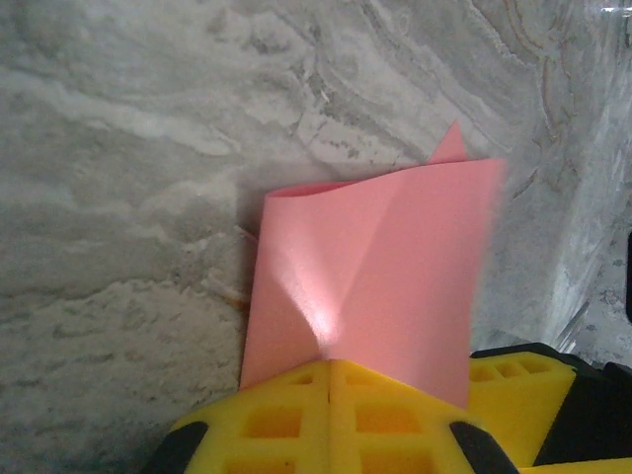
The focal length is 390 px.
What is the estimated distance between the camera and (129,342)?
54 mm

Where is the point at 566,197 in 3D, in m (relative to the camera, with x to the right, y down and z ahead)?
(0.146, -0.024, 0.229)

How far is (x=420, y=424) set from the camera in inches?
2.49

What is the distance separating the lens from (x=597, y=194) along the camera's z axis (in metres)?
0.310

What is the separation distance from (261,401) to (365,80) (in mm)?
62

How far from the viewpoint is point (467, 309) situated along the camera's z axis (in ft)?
0.508

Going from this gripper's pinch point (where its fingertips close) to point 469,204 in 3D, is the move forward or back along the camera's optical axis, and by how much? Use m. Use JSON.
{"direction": "forward", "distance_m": 0.029}

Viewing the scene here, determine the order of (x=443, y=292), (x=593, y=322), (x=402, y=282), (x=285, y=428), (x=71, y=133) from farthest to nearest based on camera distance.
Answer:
1. (x=593, y=322)
2. (x=443, y=292)
3. (x=402, y=282)
4. (x=285, y=428)
5. (x=71, y=133)

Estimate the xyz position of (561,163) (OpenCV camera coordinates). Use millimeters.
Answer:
(120, -37, 192)

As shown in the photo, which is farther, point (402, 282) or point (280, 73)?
point (402, 282)

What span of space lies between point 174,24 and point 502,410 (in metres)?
0.157

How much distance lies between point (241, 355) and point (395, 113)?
0.187ft

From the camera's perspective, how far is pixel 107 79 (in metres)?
0.041

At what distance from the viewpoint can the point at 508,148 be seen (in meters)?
0.132

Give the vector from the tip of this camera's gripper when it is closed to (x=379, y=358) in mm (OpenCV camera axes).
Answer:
(15, -2, 14)

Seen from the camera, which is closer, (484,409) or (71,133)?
(71,133)

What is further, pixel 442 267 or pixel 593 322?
pixel 593 322

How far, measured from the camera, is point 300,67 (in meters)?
0.059

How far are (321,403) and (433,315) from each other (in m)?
0.068

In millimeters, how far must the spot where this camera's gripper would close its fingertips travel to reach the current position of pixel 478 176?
77

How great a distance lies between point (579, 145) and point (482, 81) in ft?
0.466

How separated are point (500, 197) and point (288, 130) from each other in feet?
0.356

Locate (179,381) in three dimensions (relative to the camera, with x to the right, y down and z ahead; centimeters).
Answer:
(-2.3, 2.3, 6.2)

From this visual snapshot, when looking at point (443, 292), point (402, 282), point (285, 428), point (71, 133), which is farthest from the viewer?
point (443, 292)

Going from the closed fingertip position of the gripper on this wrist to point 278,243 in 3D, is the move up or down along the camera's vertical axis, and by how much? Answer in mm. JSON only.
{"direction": "up", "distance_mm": 34}

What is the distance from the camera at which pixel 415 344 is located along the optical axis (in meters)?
0.121

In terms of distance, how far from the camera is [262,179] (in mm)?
61
